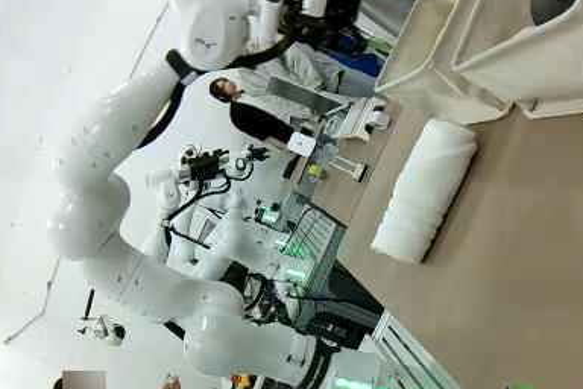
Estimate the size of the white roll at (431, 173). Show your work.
Physical span ≈ 20.3 cm
Opposite edges: (393, 256), (455, 124)
Apparent span = √((455 - 393)² + (256 - 124)²) = 146 px
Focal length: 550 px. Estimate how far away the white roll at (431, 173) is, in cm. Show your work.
Distance from the camera = focal length · physical span / apparent span = 550 · 20.3 / 146 = 76.5 cm
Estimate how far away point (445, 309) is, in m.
0.66
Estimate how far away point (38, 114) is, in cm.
387.3
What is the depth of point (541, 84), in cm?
51.0
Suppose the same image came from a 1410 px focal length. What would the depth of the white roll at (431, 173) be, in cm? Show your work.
Distance from the camera = focal length · physical span / apparent span = 1410 · 20.3 / 146 = 196.0 cm
